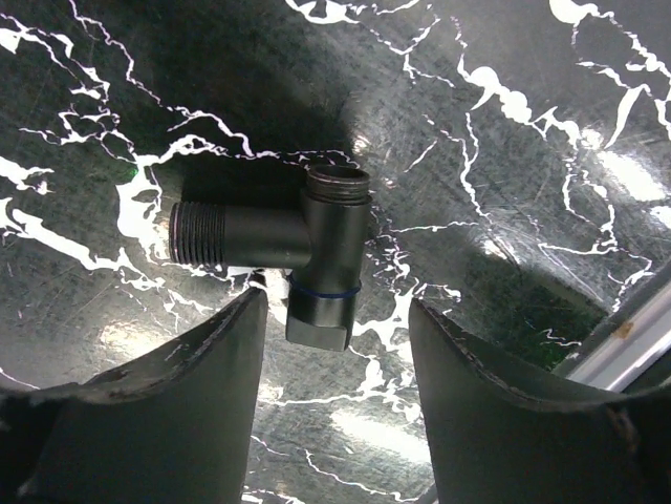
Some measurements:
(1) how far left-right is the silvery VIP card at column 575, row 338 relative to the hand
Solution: I can't spot any silvery VIP card.
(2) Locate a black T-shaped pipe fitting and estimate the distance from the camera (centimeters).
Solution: column 326, row 242, 12.8 cm
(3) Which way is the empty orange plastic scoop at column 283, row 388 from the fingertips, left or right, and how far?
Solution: No empty orange plastic scoop in view, so I can't say.
